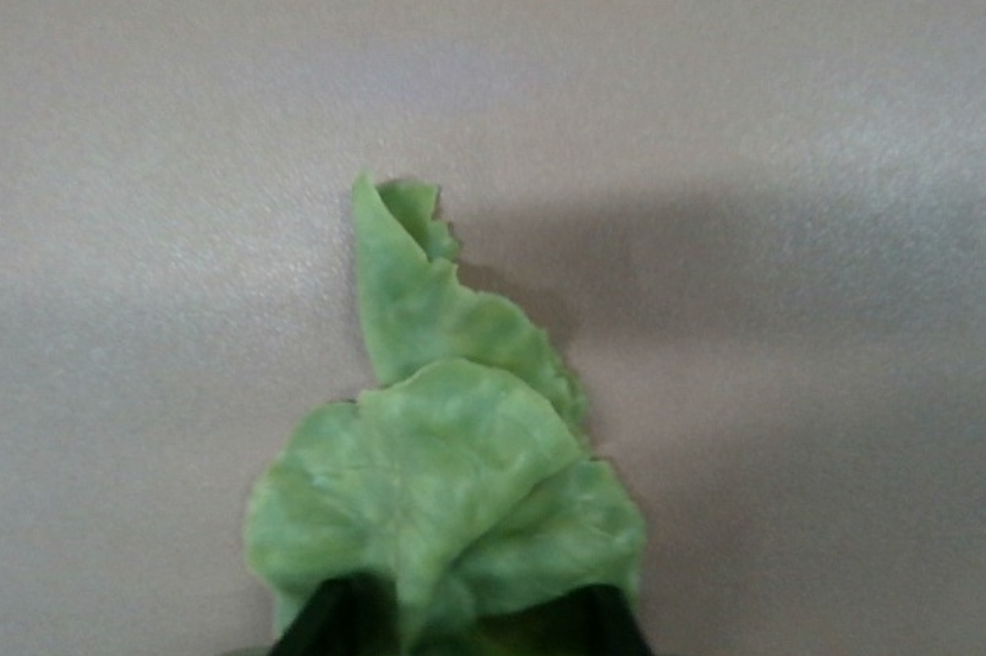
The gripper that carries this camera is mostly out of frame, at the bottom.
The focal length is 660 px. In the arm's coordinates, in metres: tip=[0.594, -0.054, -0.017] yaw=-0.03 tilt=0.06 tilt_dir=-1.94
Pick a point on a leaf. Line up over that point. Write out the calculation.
Leaf: at (440, 464)
Spot straight below the gripper: (471, 632)
Gap right in the picture ≈ -0.002 m
Gap up in the picture ≈ 0.053 m
Picture right, in the arm's axes = (cos(yaw), sin(yaw)) = (cos(-0.03), sin(-0.03)) = (1.000, -0.030)
Picture up, in the arm's axes = (-sin(yaw), cos(yaw)) = (0.030, 1.000)
Move = gap right × picture right + gap up × picture up = -0.002 × (1.000, -0.030) + 0.053 × (0.030, 1.000) = (0.000, 0.053) m
Target = tip + move = (0.594, -0.054) + (0.000, 0.053) = (0.594, -0.001) m
Distance to move = √(0.000² + 0.053²) = 0.053 m
Already lined up (within 0.02 m)? 0.053 ≥ 0.02, so no
